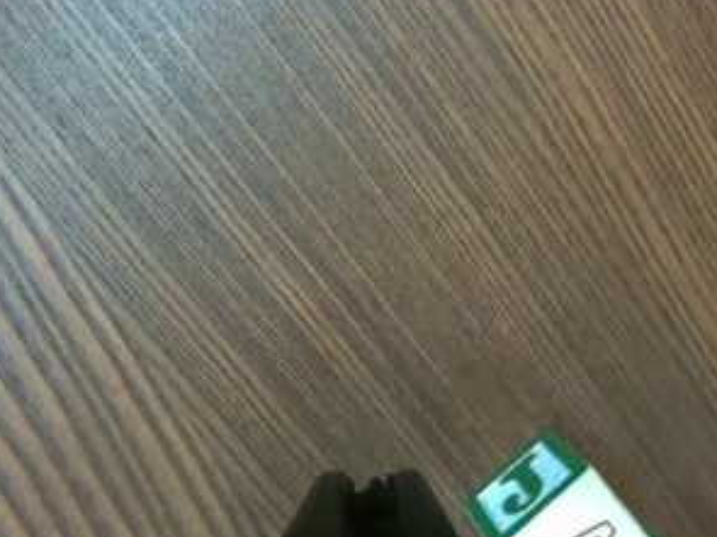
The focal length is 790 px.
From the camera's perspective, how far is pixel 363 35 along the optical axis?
0.197 metres

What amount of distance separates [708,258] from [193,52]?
5.82 inches

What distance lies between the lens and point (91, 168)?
191mm

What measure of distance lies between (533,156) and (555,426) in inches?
2.86

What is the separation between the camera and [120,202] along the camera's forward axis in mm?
193

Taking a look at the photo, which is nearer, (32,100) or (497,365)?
(32,100)

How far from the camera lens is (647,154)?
0.210 m

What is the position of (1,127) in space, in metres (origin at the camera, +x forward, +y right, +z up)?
(0.187, -0.085, 0.034)

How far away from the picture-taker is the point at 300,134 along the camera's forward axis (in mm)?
197

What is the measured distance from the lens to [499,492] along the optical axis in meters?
0.203

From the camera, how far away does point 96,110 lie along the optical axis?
7.48 inches

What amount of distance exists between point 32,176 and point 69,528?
8.7 cm

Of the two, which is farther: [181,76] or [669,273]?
[669,273]

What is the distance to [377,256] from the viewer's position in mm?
202

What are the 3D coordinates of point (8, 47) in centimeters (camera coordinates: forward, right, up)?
(18.6, -8.3, 5.3)

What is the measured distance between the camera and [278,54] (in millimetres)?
195

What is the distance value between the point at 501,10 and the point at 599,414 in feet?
0.364

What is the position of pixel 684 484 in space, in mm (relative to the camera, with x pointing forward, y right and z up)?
(220, 91, -60)

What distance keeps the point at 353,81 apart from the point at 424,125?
0.021 metres

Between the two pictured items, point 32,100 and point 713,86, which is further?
point 713,86

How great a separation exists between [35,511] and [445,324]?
0.112m
